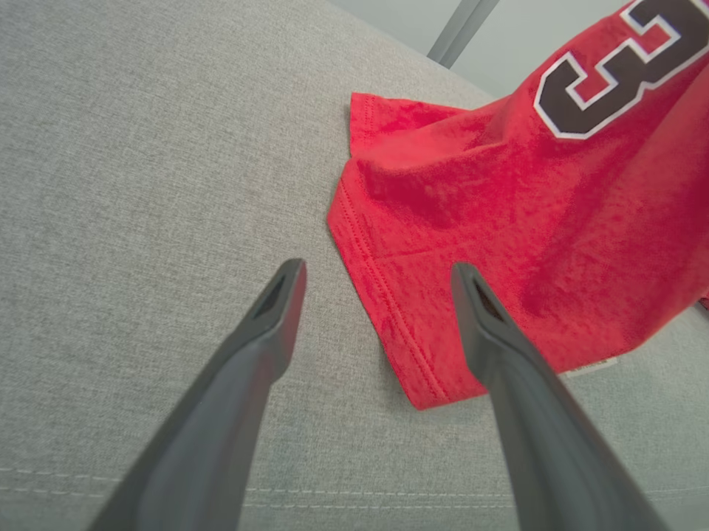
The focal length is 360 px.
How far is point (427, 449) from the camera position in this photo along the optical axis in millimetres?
193

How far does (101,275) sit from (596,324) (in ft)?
0.739

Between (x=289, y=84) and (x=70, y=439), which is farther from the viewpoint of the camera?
(x=289, y=84)

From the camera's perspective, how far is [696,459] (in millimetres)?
291

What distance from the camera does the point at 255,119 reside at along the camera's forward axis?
220 millimetres

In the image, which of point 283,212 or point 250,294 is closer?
point 250,294

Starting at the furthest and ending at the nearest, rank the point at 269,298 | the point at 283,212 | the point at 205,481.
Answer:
the point at 283,212
the point at 269,298
the point at 205,481

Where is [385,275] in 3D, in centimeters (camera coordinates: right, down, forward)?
(1.8, 0.6, 20.3)

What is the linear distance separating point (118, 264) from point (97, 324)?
0.027 m

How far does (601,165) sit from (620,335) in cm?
8.1

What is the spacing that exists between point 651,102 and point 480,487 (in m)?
0.215

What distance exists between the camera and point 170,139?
0.618 ft

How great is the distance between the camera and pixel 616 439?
0.830 feet

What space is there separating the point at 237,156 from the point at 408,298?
0.125m

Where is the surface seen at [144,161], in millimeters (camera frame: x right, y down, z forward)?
(-105, -52, 177)

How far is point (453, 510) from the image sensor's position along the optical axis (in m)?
0.193

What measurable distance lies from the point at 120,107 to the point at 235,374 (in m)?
0.184

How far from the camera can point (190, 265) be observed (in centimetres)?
16.8

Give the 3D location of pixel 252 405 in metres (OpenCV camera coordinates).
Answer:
(-0.020, 0.028, 0.073)

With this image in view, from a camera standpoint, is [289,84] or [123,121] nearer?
[123,121]

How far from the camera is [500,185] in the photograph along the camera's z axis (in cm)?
18.9

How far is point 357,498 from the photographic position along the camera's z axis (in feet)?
0.570

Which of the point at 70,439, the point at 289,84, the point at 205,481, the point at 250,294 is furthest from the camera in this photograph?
the point at 289,84
